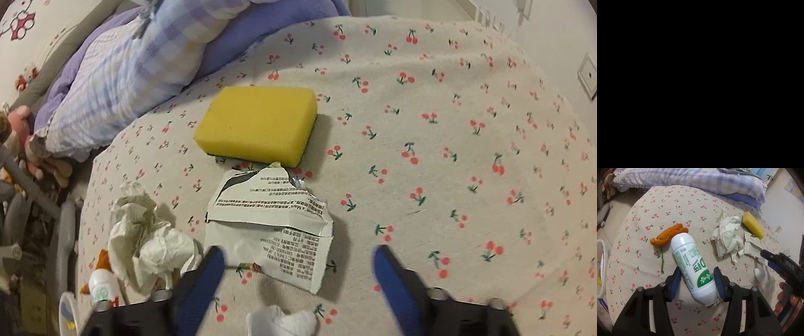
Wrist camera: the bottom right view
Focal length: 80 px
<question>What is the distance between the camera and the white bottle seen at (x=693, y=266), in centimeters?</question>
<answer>10.2 cm</answer>
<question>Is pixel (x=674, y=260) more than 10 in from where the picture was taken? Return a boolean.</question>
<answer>false</answer>
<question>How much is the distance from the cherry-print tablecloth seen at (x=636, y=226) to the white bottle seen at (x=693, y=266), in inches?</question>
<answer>6.2 in</answer>
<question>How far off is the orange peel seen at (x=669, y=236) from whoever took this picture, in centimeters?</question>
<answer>12.6 cm</answer>
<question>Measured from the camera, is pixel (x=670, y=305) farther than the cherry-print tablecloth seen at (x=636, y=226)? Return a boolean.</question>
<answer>false</answer>
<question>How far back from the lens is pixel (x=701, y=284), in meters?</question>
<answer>0.096 m</answer>
